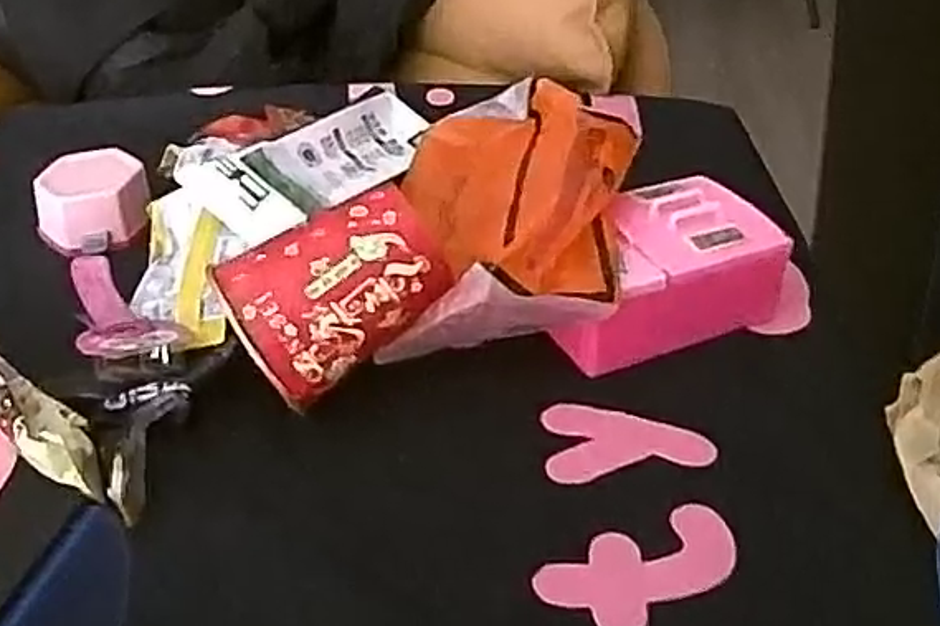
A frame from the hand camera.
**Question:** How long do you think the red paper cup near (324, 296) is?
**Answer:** Around 8.5 centimetres

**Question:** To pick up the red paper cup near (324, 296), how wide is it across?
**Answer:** Around 5.7 centimetres

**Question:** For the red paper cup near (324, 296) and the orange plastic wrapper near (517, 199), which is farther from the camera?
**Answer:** The orange plastic wrapper

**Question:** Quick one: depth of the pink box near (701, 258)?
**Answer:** Around 44.6 centimetres

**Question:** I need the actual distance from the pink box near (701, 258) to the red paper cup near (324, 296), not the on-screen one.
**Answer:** Around 16.7 centimetres

